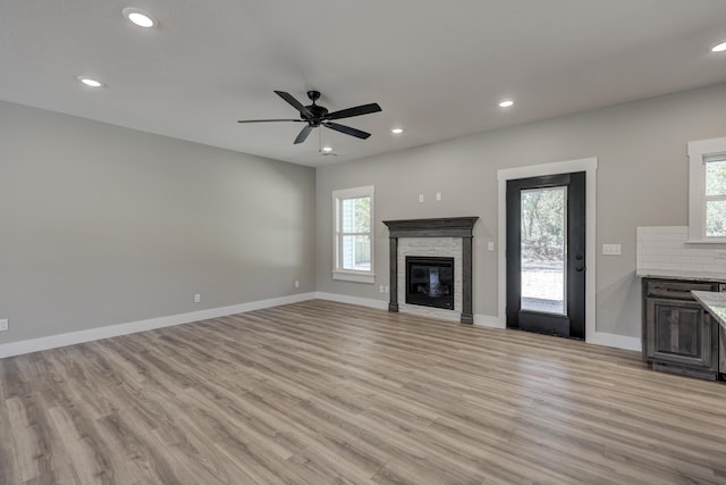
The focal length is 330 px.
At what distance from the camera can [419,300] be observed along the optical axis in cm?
568

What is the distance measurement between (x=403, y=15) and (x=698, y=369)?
402 cm

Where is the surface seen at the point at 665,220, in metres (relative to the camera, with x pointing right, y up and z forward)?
(3.34, 0.24, 3.67)

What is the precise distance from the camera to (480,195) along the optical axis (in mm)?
5035

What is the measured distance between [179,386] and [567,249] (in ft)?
15.1

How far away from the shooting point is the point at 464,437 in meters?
2.16

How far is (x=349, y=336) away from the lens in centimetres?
440

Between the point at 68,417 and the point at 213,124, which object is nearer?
the point at 68,417

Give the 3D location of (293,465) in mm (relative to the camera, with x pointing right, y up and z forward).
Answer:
(-402, -1282, 1917)

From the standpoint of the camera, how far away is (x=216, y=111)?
4082 millimetres

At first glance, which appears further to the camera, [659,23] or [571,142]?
[571,142]

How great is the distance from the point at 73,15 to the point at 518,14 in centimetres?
313

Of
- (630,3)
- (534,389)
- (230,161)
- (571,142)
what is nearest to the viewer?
(630,3)

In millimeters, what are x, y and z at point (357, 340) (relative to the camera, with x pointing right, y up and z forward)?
(-65, -1246, 4246)

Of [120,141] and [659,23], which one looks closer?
[659,23]

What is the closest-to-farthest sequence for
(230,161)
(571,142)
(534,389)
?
1. (534,389)
2. (571,142)
3. (230,161)

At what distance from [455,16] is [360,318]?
422cm

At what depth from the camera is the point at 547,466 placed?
1896mm

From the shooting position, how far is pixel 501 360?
351cm

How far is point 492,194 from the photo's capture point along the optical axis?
490 centimetres

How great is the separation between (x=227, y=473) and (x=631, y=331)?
435cm

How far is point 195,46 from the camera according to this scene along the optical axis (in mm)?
2705

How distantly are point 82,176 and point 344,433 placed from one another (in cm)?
456
